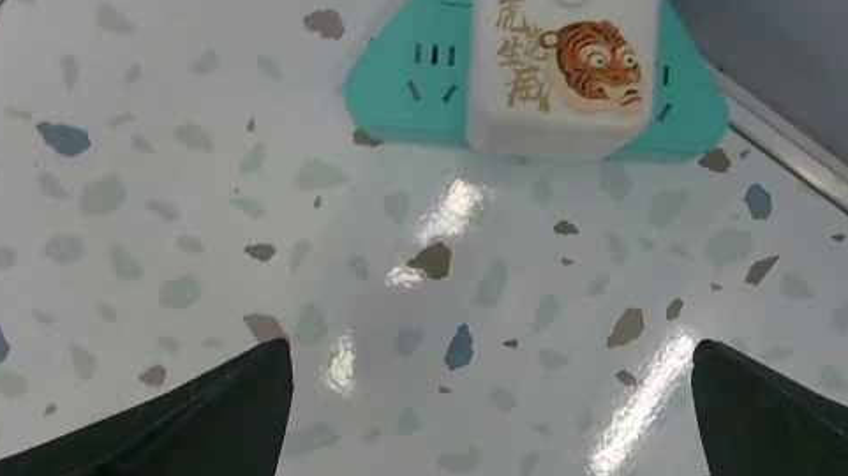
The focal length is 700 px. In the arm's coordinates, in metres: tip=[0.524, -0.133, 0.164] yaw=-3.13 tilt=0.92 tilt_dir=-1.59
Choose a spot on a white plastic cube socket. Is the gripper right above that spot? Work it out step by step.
White plastic cube socket: at (563, 18)
Going straight down, the gripper lands at: (477, 333)
Gap right in the picture ≈ 0.024 m
Gap up in the picture ≈ 0.098 m
Picture right, in the arm's axes = (cos(yaw), sin(yaw)) = (cos(-3.13), sin(-3.13)) = (-1.000, -0.012)
Picture up, in the arm's axes = (-sin(yaw), cos(yaw)) = (0.012, -1.000)
Move = gap right * picture right + gap up * picture up = 0.024 * (-1.000, -0.012) + 0.098 * (0.012, -1.000) = (-0.023, -0.098) m
Target = tip + move = (0.524, -0.133) + (-0.023, -0.098) = (0.501, -0.231) m
Distance to move = sqrt((-0.023)^2 + (-0.098)^2) = 0.101 m
Lined up (within 0.02 m)? 0.101 >= 0.02, so no
